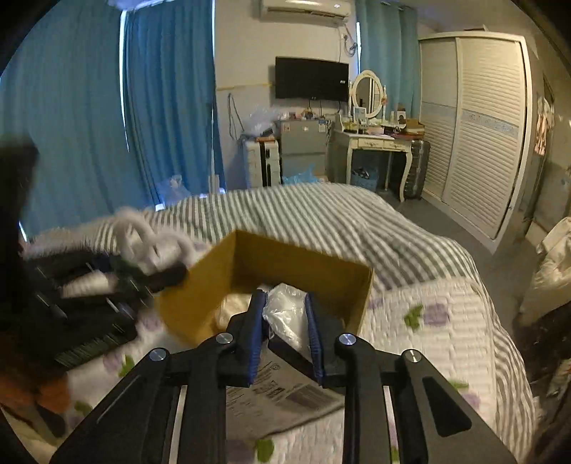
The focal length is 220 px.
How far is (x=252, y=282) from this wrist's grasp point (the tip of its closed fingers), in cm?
27.2

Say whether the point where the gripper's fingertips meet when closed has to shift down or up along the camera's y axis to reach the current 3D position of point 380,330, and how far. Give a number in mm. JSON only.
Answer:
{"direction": "down", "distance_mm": 101}

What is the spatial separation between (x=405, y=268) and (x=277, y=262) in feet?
0.734

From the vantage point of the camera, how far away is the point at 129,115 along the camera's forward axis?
1476 millimetres

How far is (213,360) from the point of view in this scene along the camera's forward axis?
0.068 meters

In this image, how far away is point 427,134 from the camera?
193.1cm

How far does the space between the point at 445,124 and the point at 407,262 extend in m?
2.325

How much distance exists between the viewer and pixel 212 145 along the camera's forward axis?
192.8 cm

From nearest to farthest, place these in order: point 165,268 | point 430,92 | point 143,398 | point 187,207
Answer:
1. point 143,398
2. point 165,268
3. point 187,207
4. point 430,92

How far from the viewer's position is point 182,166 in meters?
1.981

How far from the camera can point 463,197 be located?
163.4 centimetres

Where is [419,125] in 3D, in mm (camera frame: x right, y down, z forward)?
(1381, -1177, 1730)

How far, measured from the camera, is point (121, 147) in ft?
4.816

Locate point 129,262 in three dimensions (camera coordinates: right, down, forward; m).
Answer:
(-0.111, 0.016, 0.129)

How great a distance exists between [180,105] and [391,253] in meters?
2.168

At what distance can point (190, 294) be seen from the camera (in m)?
0.274

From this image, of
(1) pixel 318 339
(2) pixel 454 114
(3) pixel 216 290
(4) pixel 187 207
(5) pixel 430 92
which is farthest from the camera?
(5) pixel 430 92

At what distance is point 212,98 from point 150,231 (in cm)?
216.5

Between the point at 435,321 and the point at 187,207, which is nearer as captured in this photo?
the point at 435,321

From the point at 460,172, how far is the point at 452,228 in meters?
0.588

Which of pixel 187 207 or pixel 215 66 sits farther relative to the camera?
pixel 215 66

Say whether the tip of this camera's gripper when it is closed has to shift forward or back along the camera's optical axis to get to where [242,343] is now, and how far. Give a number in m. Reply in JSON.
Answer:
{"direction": "back", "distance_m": 0.048}

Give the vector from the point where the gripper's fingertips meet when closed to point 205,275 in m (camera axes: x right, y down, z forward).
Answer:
(-0.114, 0.014, 0.169)

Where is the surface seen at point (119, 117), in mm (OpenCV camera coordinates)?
(-1535, -1136, 1361)

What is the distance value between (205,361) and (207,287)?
0.258m

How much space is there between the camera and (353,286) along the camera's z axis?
30.7cm
